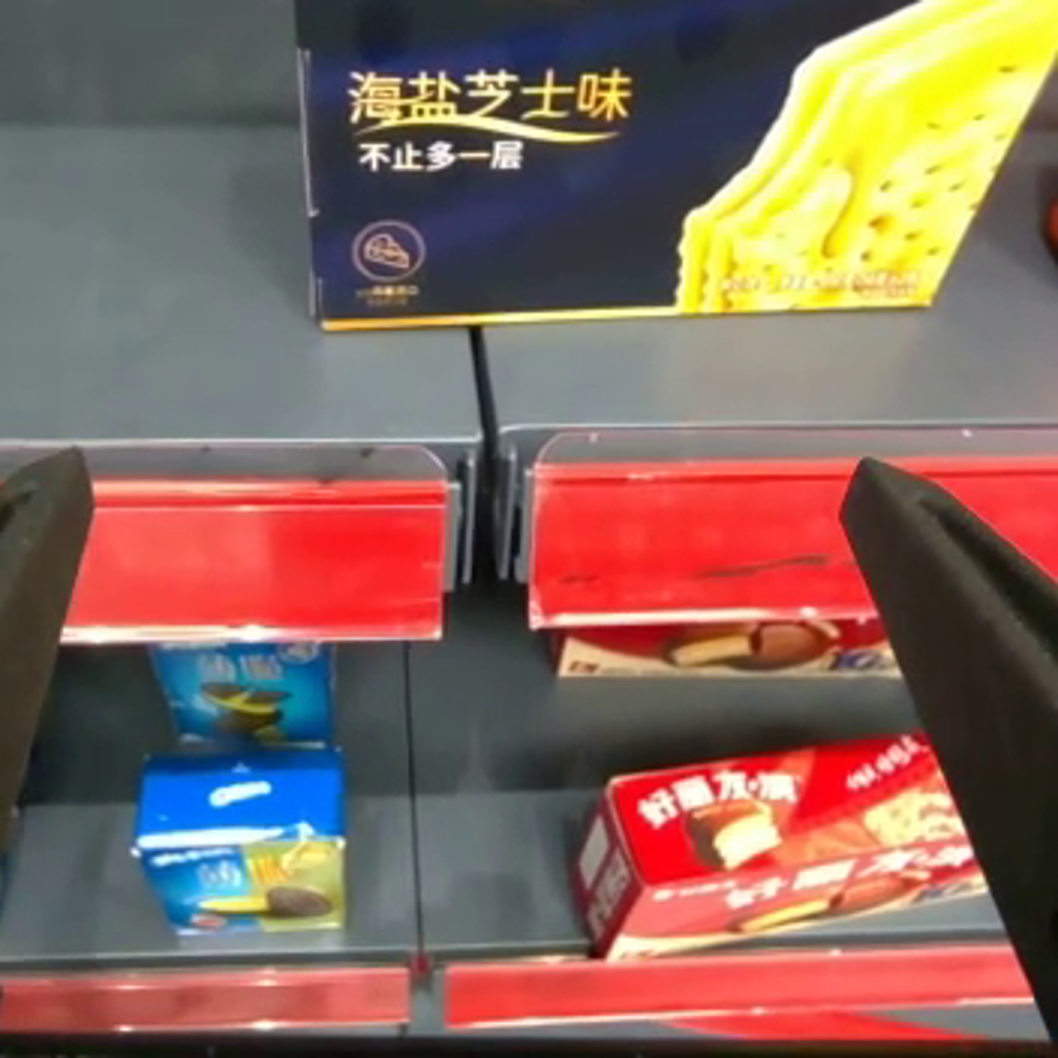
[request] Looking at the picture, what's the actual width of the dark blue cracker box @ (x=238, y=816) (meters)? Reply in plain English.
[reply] Somewhere near 0.093 m.
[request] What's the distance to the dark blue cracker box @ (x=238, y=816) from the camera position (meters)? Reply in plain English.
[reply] Roughly 0.452 m.
